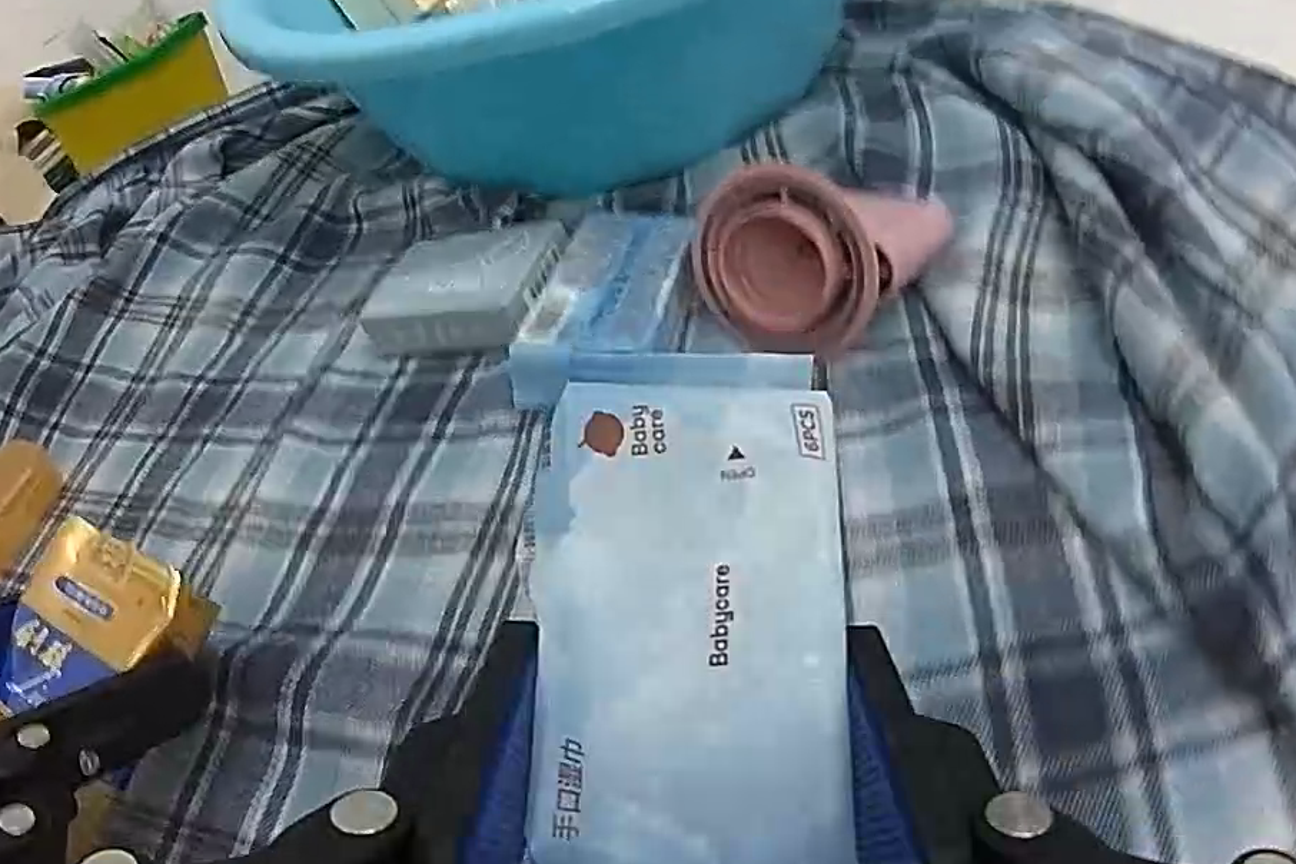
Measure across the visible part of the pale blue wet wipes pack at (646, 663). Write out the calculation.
Physical size ~ 3.9 cm
Endpoints: (539, 662), (844, 667)
Size in the image = sqrt((844 - 539)**2 + (667 - 662)**2) = 305 px
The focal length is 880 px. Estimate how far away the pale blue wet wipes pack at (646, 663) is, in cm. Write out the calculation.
Depth = focal length * physical size / size in the image = 880 * 3.9 / 305 = 11.3 cm
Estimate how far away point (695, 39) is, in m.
0.28
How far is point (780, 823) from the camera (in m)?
0.10
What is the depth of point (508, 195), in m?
0.33
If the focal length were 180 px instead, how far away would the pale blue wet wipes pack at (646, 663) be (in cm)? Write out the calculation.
Depth = focal length * physical size / size in the image = 180 * 3.9 / 305 = 2.3 cm
